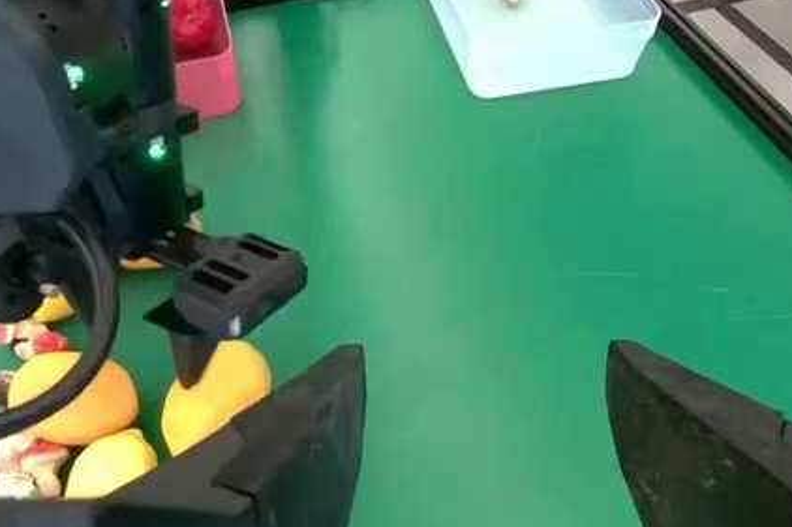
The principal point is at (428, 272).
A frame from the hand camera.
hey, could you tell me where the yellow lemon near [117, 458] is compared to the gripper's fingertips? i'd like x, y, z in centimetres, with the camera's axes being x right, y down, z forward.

(-18.8, 9.1, 24.6)

